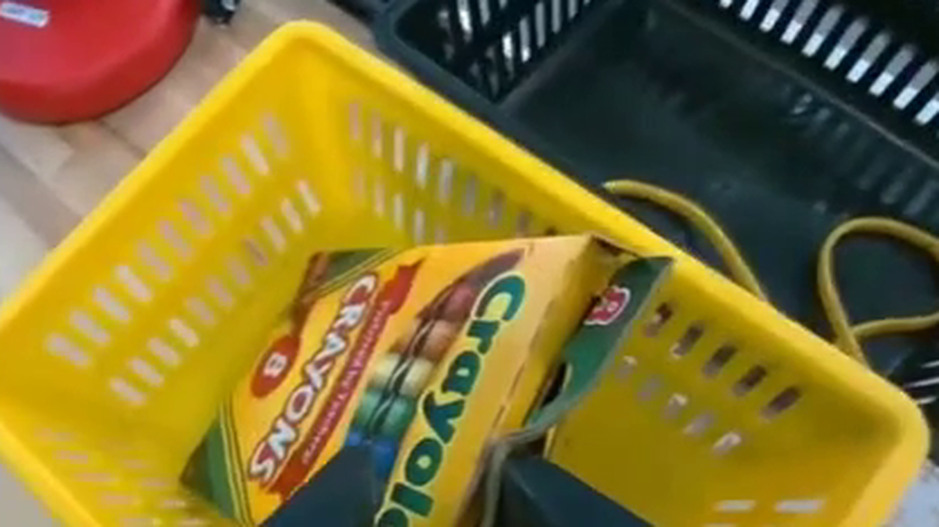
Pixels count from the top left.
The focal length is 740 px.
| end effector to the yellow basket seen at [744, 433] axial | 2in |
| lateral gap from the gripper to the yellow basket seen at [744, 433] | Right: 3in |
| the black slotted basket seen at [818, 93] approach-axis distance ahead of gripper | 5in |
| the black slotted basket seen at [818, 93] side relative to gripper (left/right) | Right |
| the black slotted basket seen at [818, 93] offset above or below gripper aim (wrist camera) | Up: 2in |
